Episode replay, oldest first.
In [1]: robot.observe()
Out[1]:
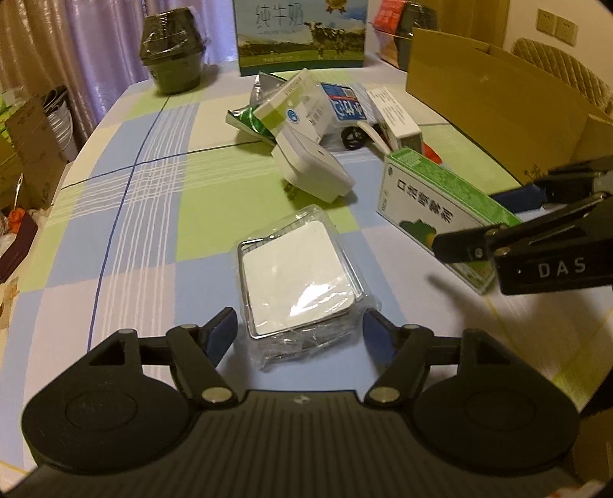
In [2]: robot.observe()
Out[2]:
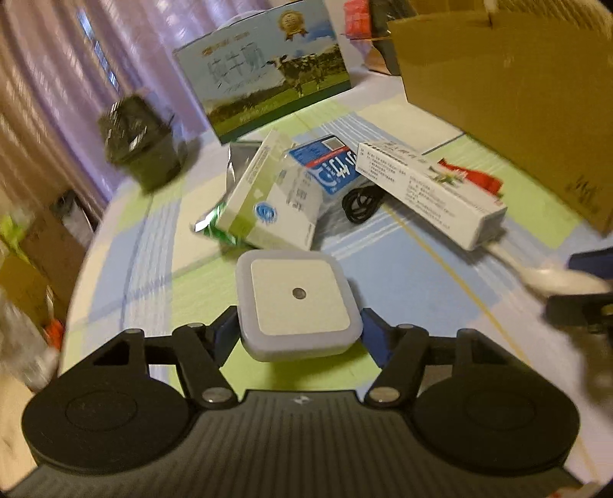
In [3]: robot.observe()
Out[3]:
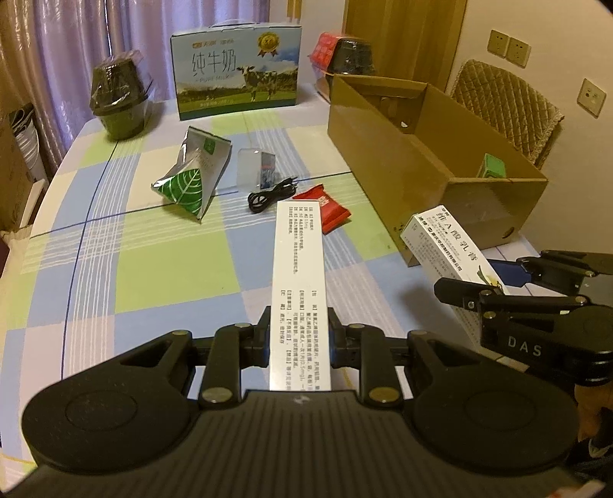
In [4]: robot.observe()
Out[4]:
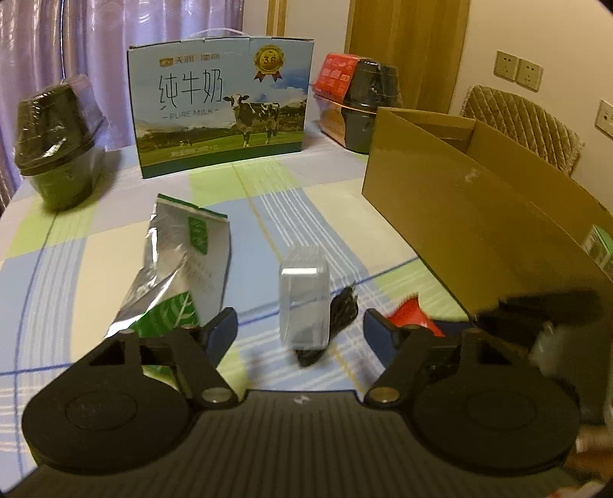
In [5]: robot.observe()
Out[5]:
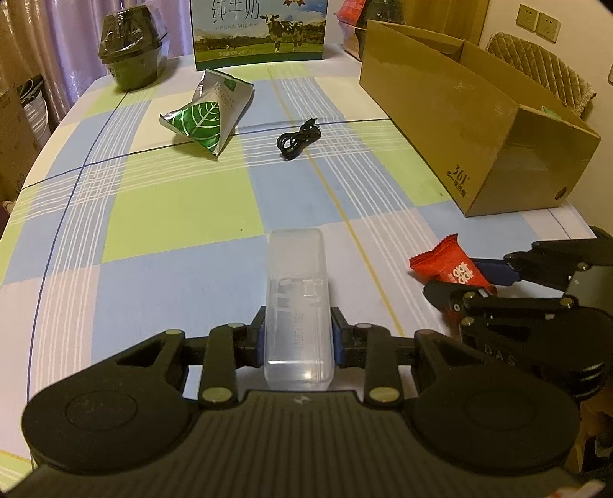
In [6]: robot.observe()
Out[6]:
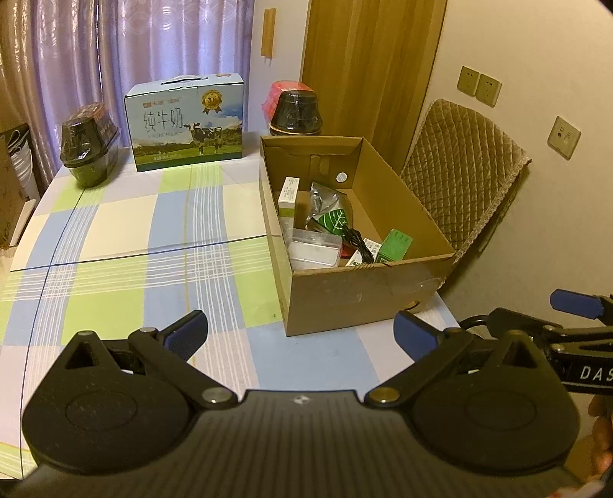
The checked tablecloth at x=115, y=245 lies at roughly 17.4 inches from the camera.
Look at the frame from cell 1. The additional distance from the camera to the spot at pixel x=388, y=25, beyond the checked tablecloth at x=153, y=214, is 9.6 inches.
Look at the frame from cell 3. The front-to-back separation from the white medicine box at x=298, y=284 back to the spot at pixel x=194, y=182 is 9.3 inches.
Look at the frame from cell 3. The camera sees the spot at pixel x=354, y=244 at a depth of 13.8 inches.
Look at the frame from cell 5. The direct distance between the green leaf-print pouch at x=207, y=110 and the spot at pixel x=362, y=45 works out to 16.9 inches.
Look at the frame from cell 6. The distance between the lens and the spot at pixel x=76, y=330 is 12.4 inches.
